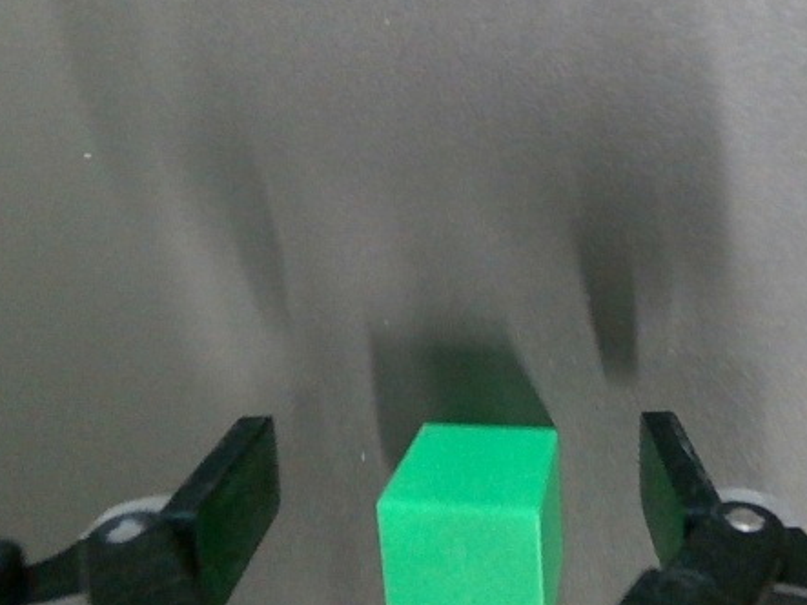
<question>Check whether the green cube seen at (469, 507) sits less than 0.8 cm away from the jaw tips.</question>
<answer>Nope</answer>
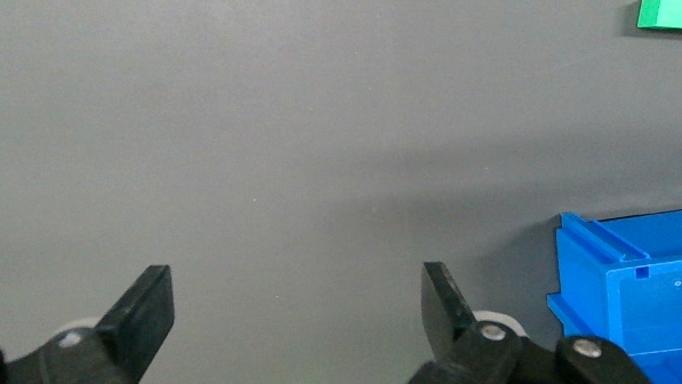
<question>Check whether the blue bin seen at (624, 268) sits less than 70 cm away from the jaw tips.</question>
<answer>Yep</answer>
